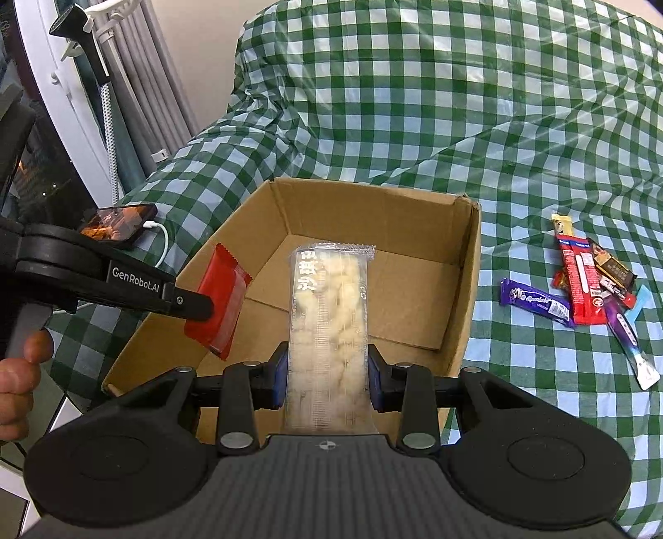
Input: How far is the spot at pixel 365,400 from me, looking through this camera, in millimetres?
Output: 117 millimetres
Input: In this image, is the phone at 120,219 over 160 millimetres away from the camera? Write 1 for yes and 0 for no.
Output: 1
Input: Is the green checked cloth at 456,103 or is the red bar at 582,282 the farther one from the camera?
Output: the green checked cloth
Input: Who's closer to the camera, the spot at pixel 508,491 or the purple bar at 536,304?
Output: the spot at pixel 508,491
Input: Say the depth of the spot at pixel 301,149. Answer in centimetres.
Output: 59.7 centimetres
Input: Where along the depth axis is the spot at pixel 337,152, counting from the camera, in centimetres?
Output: 61.5 centimetres
